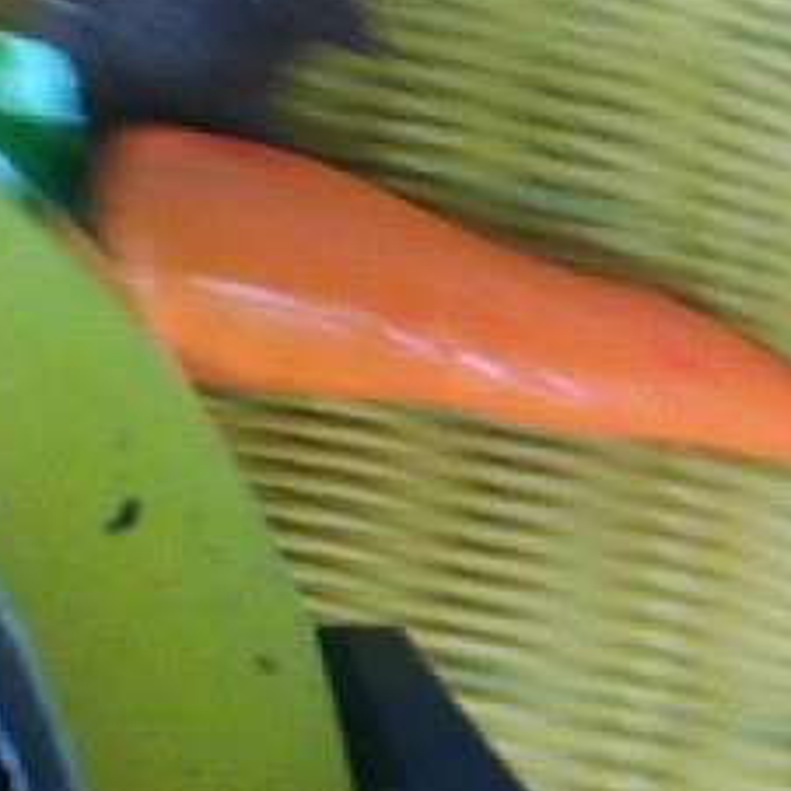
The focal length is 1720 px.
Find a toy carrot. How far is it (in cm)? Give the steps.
Location: (278, 271)
Endpoints: (99, 240), (773, 352)
Apparent size = √((773 − 99)² + (352 − 240)²) = 683 px
Physical size ≈ 11.9 cm
Distance from the camera = focal length × physical size ÷ apparent size = 1720 × 11.9 ÷ 683 = 30.0 cm
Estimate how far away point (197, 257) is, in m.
0.279
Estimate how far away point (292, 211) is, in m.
0.281
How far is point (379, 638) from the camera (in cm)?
10.4
